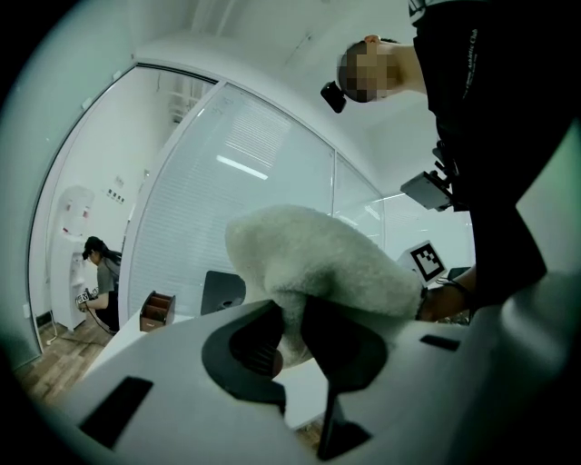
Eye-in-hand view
the spot at pixel [257, 158] range from camera - 32.4in
depth to the cloth seen at [318, 259] - 3.3in
range to the spot at pixel [399, 222] - 65.3in
the spot at pixel [211, 161] depth value - 25.9in
